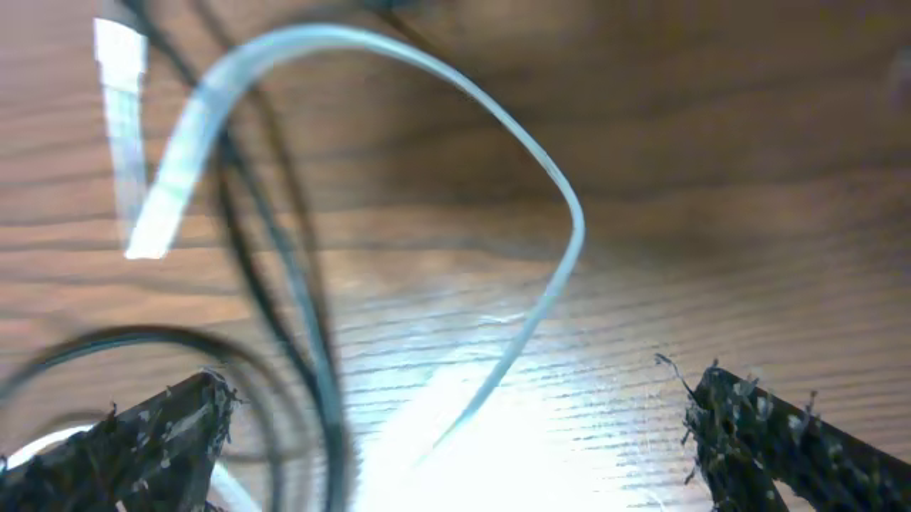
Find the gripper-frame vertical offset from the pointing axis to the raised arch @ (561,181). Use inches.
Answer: 1.2 inches up.
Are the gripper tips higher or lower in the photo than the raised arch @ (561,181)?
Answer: Lower.
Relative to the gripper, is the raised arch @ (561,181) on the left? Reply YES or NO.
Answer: NO.
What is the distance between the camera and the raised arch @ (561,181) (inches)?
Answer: About 6.0 inches.
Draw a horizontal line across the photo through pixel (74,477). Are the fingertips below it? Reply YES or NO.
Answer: NO.
